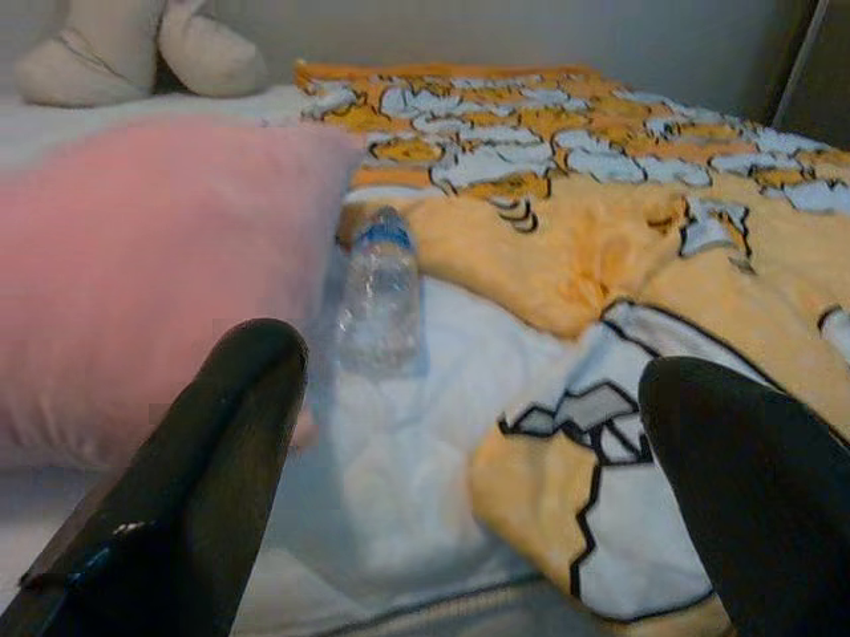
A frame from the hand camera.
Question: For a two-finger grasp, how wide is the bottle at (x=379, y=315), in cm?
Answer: about 6.3 cm

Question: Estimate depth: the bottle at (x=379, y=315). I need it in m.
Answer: about 0.430 m

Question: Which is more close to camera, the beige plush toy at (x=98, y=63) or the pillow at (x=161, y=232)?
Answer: the pillow

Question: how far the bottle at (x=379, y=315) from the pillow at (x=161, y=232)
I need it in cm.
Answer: about 18.2 cm

